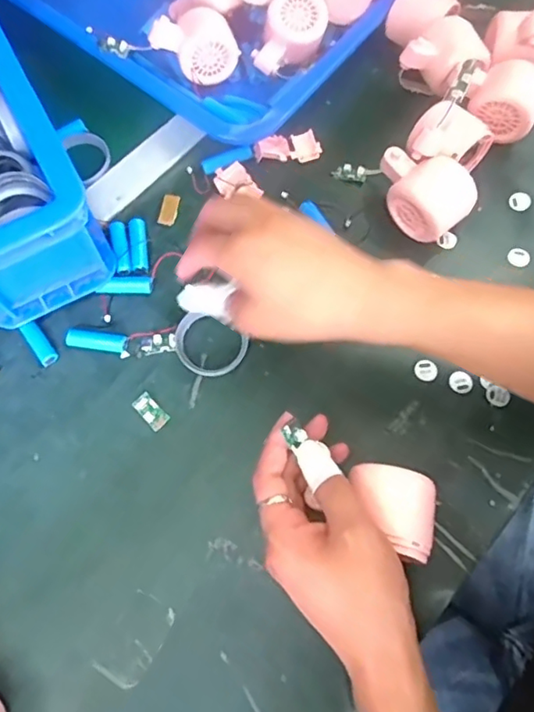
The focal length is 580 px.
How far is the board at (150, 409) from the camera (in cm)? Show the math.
Edges: (137, 397), (164, 427)
Physical size ≈ 3.2 cm
Size in the image = √((164 - 137)² + (427 - 397)²) = 40 px
Distance = focal length × physical size / size in the image = 580 × 3.2 / 40 = 46.4 cm
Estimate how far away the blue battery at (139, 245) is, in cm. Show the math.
Edges: (136, 217), (141, 272)
Physical size ≈ 4.8 cm
Size in the image = √((141 - 136)² + (272 - 217)²) = 55 px
Distance = focal length × physical size / size in the image = 580 × 4.8 / 55 = 50.6 cm
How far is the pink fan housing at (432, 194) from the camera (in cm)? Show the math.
Edges: (397, 227), (464, 168)
Physical size ≈ 7.6 cm
Size in the image = √((464 - 397)² + (227 - 168)²) = 89 px
Distance = focal length × physical size / size in the image = 580 × 7.6 / 89 = 49.5 cm
